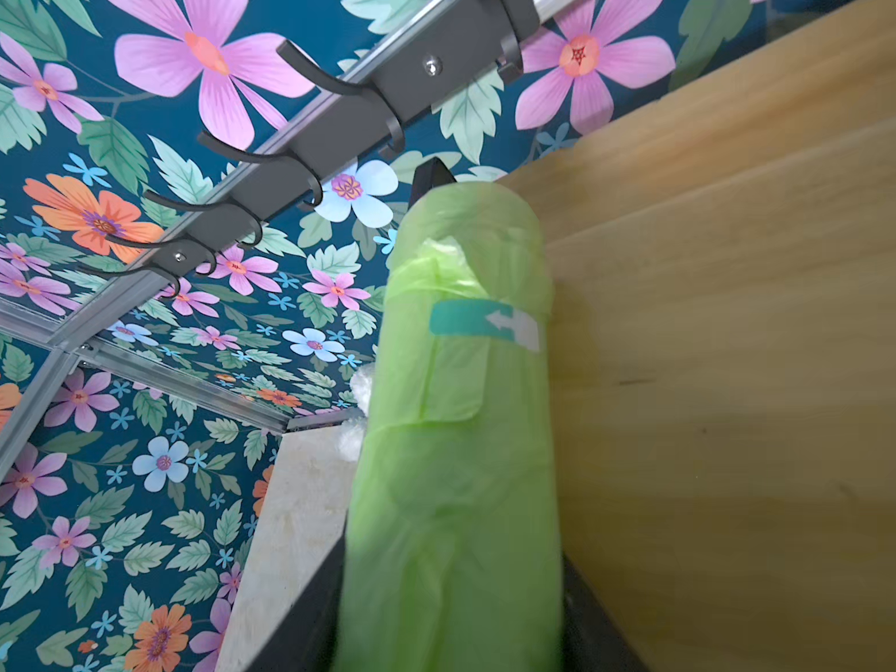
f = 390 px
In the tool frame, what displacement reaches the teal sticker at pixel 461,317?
right: 1 mm, up: 52 mm and forward: 20 mm
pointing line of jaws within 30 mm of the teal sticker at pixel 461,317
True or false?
false
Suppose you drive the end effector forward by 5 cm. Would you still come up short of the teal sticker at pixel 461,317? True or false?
false
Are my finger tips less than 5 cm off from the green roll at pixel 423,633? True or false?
true
